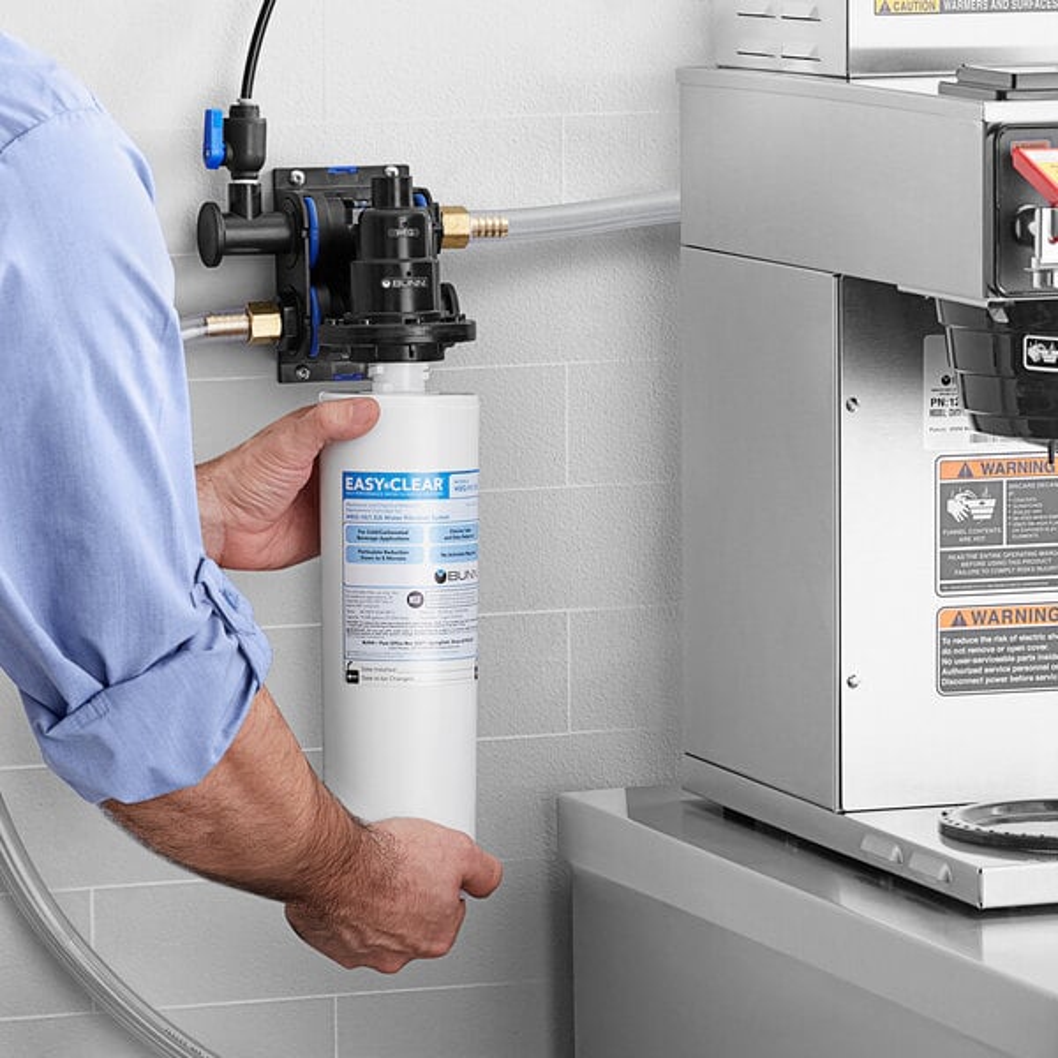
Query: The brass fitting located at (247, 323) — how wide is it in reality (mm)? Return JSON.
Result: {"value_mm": 25}
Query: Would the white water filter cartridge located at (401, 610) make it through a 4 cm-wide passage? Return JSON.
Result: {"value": false}
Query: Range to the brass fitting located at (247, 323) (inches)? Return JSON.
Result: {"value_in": 78.5}
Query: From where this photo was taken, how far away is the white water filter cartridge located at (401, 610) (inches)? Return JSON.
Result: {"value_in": 73.7}
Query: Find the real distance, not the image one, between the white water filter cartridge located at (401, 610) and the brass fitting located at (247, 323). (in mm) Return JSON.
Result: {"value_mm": 225}
